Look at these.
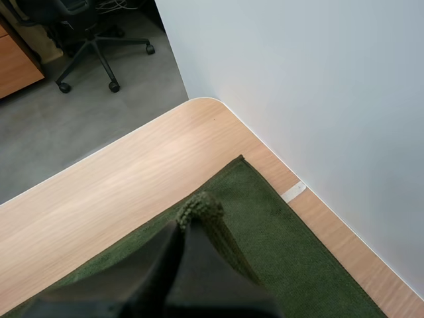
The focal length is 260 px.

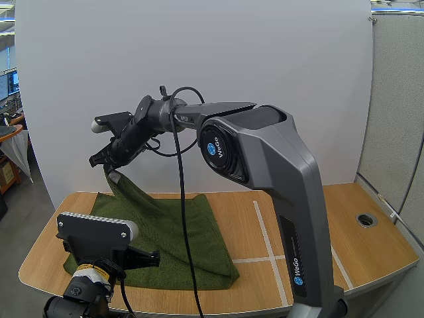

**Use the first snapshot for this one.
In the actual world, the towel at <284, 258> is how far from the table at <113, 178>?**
241 mm

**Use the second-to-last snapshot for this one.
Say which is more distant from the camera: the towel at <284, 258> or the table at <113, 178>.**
The table

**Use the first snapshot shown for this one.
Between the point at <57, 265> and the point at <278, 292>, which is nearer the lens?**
The point at <278, 292>

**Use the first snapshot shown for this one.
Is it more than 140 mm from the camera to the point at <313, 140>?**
Yes

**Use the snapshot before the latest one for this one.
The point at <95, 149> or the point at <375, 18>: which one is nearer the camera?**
The point at <375, 18>

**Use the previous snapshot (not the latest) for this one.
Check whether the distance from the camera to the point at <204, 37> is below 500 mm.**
Yes

